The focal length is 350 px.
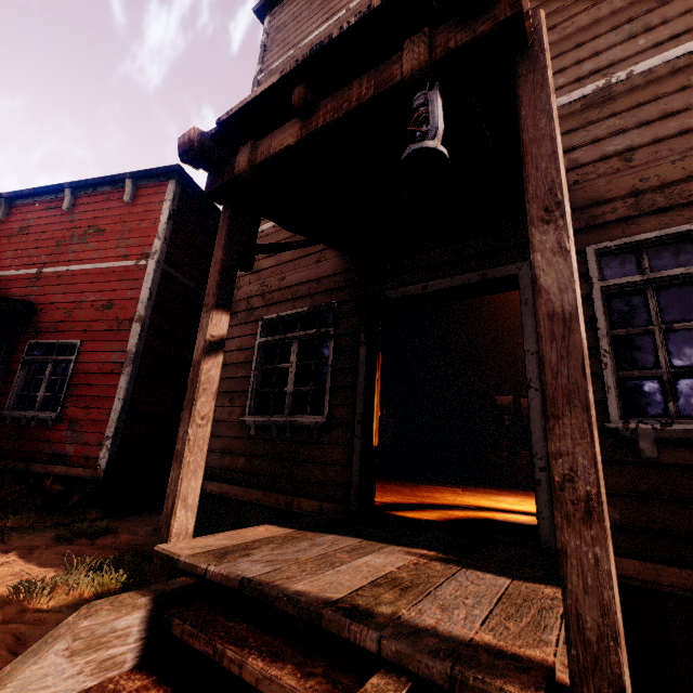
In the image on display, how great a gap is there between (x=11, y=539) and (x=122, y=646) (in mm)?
4314

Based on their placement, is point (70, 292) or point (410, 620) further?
point (70, 292)

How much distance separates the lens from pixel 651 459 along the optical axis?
2.37 metres

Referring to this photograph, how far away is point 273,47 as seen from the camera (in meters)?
7.41

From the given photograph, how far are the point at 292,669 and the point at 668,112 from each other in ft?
14.8

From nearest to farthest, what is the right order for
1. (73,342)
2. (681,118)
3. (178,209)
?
1. (681,118)
2. (73,342)
3. (178,209)

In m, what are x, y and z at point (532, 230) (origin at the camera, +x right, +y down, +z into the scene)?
(0.74, -0.47, 1.39)

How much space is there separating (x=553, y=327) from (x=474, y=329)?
345 inches

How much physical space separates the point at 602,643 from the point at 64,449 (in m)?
7.87

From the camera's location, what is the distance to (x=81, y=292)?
727 centimetres

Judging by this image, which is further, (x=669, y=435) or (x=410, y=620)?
(x=669, y=435)

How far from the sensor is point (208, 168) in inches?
102

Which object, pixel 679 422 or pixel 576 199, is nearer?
pixel 679 422

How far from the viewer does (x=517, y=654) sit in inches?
45.5

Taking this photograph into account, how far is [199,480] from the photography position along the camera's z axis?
92.2 inches

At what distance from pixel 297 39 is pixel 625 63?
245 inches

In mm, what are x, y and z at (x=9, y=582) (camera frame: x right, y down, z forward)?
(-3019, 2108, 3102)

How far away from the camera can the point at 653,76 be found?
9.87 ft

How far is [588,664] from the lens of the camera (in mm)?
974

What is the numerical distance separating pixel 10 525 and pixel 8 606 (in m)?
2.99

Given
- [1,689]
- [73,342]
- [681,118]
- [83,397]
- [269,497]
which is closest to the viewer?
[1,689]

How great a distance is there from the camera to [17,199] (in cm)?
875

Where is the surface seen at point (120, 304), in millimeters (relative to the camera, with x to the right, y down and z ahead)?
(-4497, -830, 6902)
